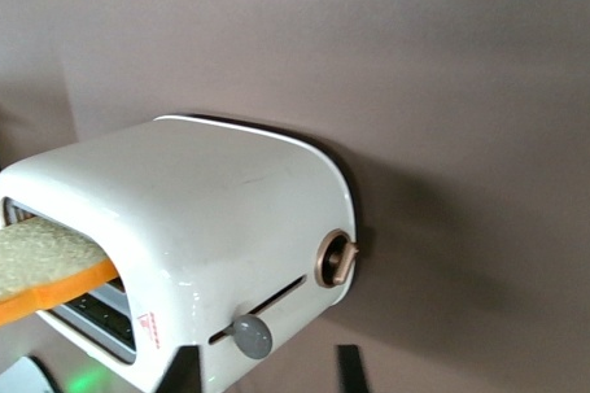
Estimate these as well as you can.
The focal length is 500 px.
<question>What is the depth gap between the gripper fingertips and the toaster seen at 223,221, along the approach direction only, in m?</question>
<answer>0.12 m or so.</answer>
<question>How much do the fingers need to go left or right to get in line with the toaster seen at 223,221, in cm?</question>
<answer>3 cm to the left or so.</answer>
